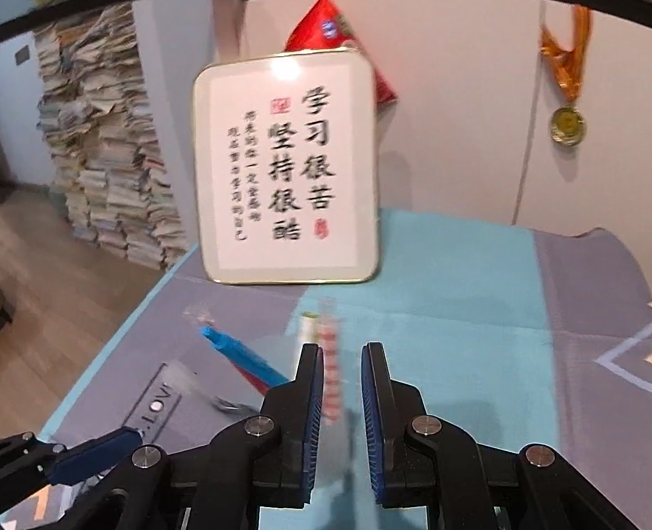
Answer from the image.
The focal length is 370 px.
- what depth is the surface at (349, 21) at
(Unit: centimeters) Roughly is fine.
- 51 centimeters
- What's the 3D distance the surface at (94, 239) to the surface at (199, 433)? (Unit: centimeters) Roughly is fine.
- 150 centimeters
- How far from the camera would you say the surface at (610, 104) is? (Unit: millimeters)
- 417 millimeters
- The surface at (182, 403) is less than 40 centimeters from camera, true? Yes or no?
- Yes
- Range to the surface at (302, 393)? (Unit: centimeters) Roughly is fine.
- 9 centimeters
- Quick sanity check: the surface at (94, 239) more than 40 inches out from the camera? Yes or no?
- Yes
